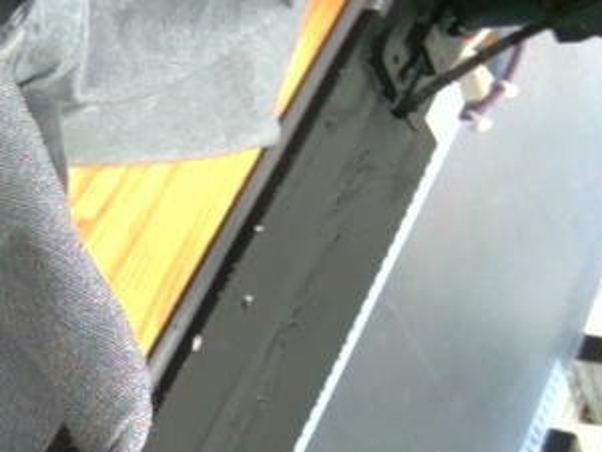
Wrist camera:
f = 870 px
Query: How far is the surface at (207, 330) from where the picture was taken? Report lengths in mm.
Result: The depth of the surface at (207, 330) is 435 mm.
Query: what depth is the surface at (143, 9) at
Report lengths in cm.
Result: The depth of the surface at (143, 9) is 33.6 cm.
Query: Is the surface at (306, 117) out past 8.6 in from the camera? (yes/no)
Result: Yes.
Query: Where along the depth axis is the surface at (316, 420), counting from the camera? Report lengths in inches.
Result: The z-distance from the camera to the surface at (316, 420) is 20.7 in.
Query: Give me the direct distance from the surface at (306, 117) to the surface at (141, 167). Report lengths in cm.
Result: The straight-line distance between the surface at (306, 117) and the surface at (141, 167) is 13.5 cm.
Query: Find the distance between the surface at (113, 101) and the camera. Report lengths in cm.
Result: Relative to the camera, the surface at (113, 101) sits at a depth of 34.3 cm.
